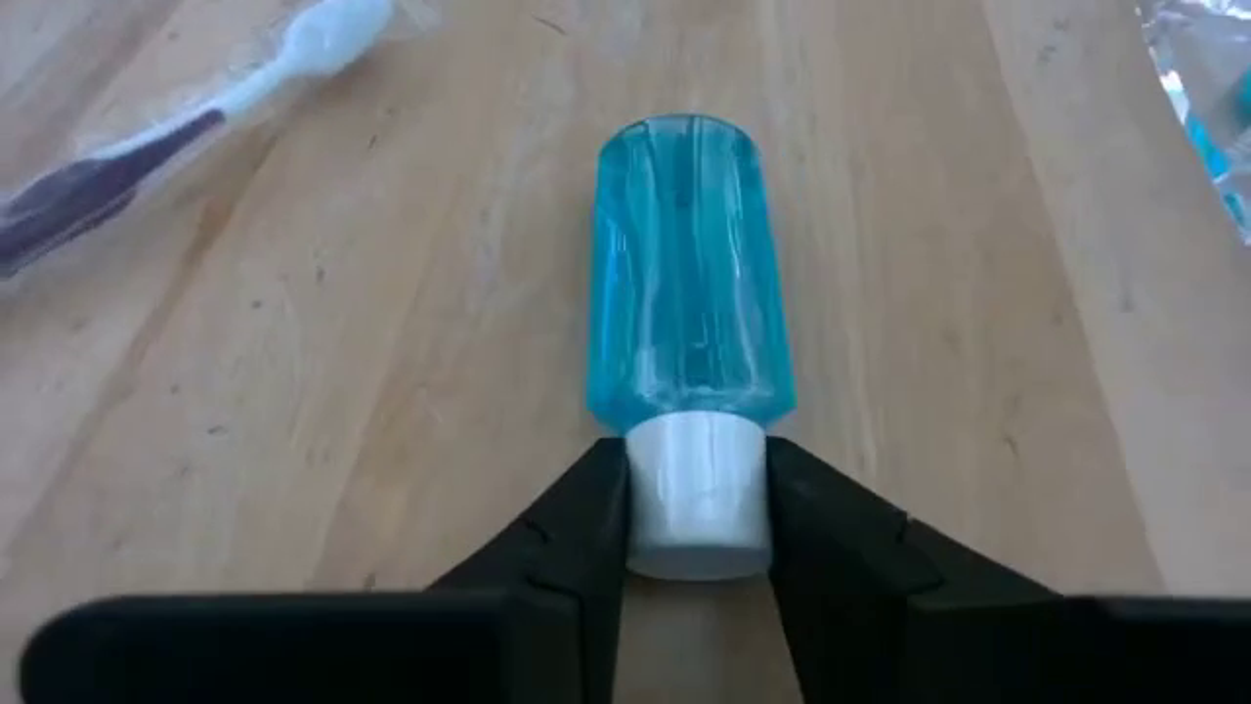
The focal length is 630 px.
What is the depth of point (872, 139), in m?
0.141
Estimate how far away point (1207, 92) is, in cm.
15.7
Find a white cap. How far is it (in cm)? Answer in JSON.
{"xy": [700, 540], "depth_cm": 8.4}
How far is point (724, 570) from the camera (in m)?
0.090
